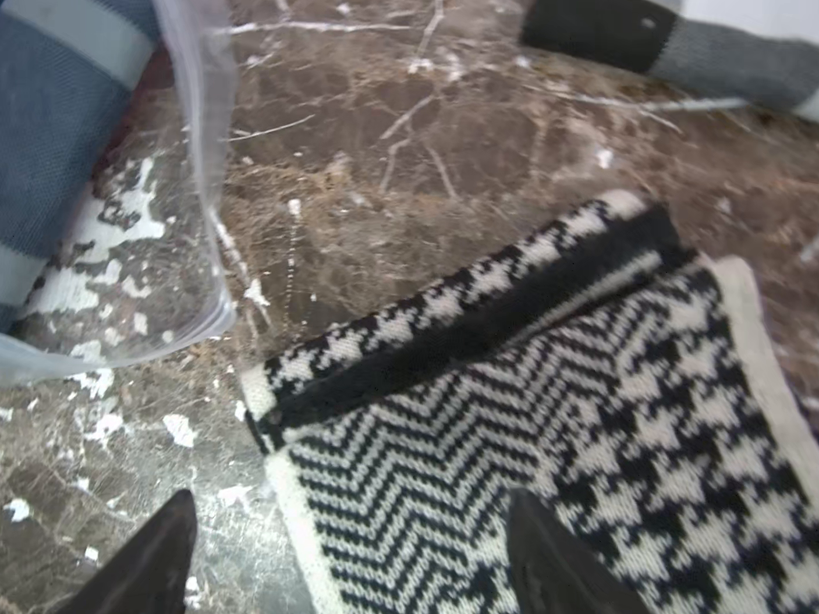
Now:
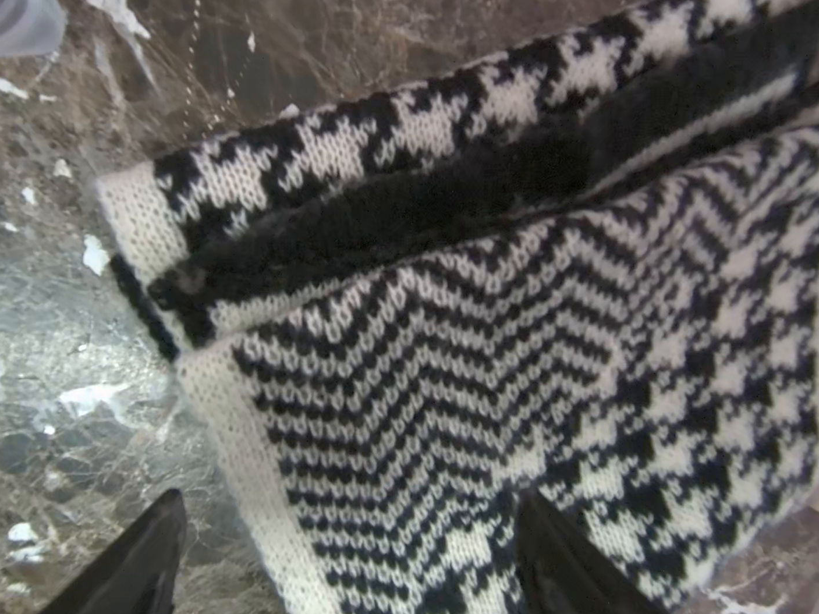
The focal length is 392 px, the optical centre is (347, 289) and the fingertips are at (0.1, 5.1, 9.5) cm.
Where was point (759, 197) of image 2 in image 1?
[623, 340]
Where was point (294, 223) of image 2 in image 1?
[323, 385]
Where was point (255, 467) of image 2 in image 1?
[302, 526]
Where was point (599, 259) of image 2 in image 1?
[488, 391]
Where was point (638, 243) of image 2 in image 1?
[515, 379]
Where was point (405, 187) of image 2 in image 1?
[379, 361]
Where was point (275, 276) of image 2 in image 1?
[314, 413]
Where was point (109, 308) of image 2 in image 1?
[244, 440]
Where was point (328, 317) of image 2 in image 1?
[333, 432]
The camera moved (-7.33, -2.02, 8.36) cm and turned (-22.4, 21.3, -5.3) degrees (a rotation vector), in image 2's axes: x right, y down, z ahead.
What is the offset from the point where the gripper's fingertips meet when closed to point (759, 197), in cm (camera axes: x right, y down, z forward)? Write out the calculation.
Same point in image 1: (623, 340)
Lens distortion: small
With the camera's turn undone = (623, 340) rotated by (22.4, -21.3, 5.3) degrees = (447, 203)
Parallax in x = 447 - 759 = -312 px
Pixels from centre = 447 - 347 = 100 px
Depth = (focal length · move right - pixels from centre · move ahead) / parallax = (392 · (-7.33) - 100 · 8.36) / (-312) = (-2873.36 - 836) / (-312) = -3709.36 / (-312) = 11.9 cm
Right of the camera ≈ 12.6 cm
Down from the camera ≈ -2.6 cm
Offset = (right, down, depth) - fingertips = (12.6, -2.6, 11.9) - (0.1, 5.1, 9.5) = (12.5, -7.7, 2.4) cm
If I closed now, would that point be between the fingertips? no
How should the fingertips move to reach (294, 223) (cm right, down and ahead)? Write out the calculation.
Same point in image 1: (323, 385)
Lens distortion: small
With the camera's turn undone = (323, 385) rotated by (22.4, -21.3, 5.3) degrees = (164, 219)
Parallax in x = 164 - 294 = -130 px
Pixels from centre = 164 - 347 = -183 px
Depth = (focal length · move right - pixels from centre · move ahead) / parallax = (392 · (-7.33) - (-183) · 8.36) / (-130) = (-2873.36 - (-1529.88)) / (-130) = -1343.48 / (-130) = 10.3 cm
Right of the camera = (x - centre x) · depth / focal length = (294 - 347) · 10.3 / 392 = -1.4 cm
Down from the camera = (y - centre y) · depth / focal length = (223 - 289) · 10.3 / 392 = -1.7 cm
Offset = (right, down, depth) - fingertips = (-1.4, -1.7, 10.3) - (0.1, 5.1, 9.5) = (-1.5, -6.8, 0.8) cm
If I closed now, would that point be between the fingertips? no
